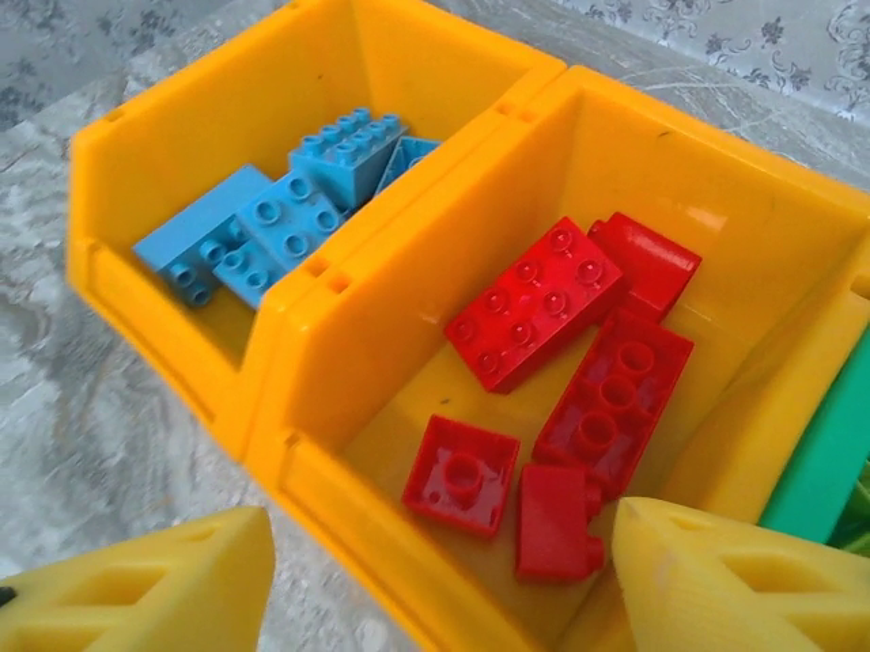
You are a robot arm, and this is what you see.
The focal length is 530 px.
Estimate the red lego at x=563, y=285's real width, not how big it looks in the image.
3.5cm.

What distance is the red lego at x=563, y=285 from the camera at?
18.8cm.

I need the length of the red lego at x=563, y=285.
6.2cm.

